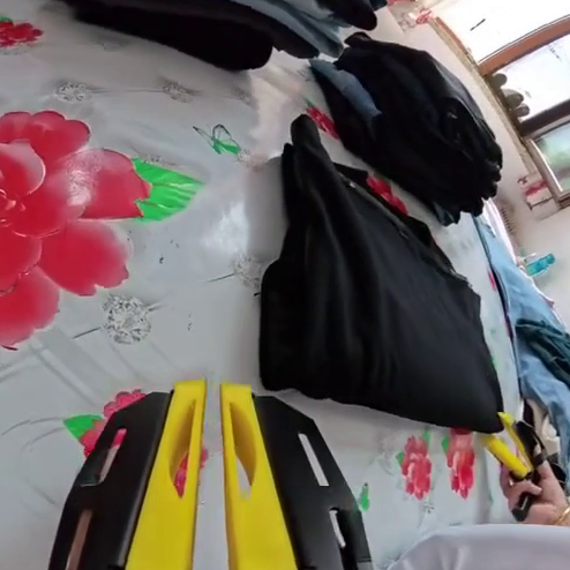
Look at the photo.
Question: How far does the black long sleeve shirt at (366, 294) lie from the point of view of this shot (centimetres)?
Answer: 35

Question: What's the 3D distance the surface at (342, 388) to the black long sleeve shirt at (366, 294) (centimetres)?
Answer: 11

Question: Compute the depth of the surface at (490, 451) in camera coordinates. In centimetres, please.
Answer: 57

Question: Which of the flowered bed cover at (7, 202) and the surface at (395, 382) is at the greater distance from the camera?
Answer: surface at (395, 382)

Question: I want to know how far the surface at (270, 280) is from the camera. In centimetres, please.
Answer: 31

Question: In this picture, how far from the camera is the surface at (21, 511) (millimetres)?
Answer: 109

